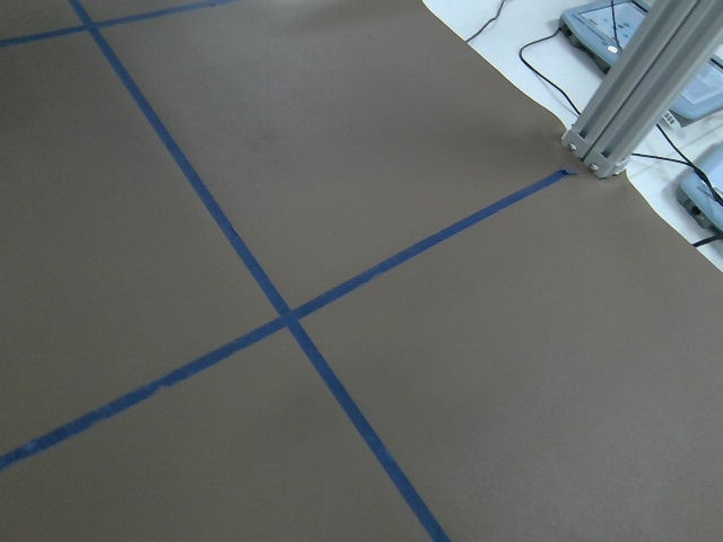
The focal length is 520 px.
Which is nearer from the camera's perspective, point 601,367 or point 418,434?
point 418,434

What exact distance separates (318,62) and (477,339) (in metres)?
0.361

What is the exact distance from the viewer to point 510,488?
1.196 ft

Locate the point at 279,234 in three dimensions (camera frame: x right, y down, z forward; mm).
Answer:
(-71, -30, 447)

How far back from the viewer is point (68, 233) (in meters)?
0.409

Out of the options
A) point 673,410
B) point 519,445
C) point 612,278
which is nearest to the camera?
point 519,445

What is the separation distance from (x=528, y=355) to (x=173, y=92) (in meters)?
0.416

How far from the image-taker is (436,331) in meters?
0.423

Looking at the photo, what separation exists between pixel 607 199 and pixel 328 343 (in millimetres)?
345

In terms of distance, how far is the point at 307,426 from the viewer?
36.1 centimetres

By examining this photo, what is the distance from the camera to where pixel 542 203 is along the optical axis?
1.730 feet

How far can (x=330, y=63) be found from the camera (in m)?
0.589

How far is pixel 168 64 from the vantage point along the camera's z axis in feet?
1.767

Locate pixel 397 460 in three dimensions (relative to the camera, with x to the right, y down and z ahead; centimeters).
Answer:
(2.4, 13.2, 36.0)

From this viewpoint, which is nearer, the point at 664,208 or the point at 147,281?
the point at 147,281

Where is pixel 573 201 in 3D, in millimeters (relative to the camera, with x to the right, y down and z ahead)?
(217, -70, 538)

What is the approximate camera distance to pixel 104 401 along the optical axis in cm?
34.6

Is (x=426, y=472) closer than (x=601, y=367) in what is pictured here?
Yes

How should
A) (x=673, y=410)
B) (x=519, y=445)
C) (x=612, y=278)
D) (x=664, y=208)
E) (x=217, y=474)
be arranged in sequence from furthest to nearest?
(x=664, y=208), (x=612, y=278), (x=673, y=410), (x=519, y=445), (x=217, y=474)

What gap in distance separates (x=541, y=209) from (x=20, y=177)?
471 mm

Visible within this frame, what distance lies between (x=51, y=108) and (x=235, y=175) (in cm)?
18.0

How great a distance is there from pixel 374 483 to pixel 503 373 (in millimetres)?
136

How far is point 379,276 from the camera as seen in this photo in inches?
17.41
